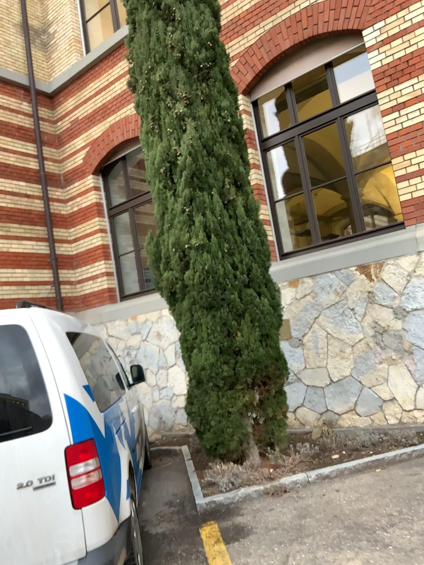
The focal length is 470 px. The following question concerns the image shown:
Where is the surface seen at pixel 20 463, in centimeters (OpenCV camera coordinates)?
(-90, 88, 222)

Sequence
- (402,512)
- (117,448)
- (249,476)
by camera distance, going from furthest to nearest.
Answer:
(249,476)
(402,512)
(117,448)

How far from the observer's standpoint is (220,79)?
4.88 metres

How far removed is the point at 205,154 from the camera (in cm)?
469

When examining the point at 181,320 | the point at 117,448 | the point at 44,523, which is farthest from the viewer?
the point at 181,320

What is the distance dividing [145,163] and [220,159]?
81 cm

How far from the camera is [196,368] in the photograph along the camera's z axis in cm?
462

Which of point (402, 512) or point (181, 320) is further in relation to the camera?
point (181, 320)

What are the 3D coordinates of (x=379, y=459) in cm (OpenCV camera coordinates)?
(153, 165, 428)

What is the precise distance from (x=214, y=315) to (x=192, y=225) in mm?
897

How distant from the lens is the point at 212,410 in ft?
14.7

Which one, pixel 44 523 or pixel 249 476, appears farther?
pixel 249 476

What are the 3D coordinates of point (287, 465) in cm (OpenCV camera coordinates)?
(71, 176, 441)

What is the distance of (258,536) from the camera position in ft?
10.7

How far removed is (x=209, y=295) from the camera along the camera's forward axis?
4449mm

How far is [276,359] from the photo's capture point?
4.62m

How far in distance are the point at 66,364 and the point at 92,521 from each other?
30.9 inches

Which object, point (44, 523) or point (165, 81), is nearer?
point (44, 523)

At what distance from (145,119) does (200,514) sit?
3824 millimetres

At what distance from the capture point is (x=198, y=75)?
4.87 meters

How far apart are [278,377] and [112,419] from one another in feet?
6.83

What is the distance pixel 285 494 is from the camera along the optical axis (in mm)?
3898

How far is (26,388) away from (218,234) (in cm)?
259
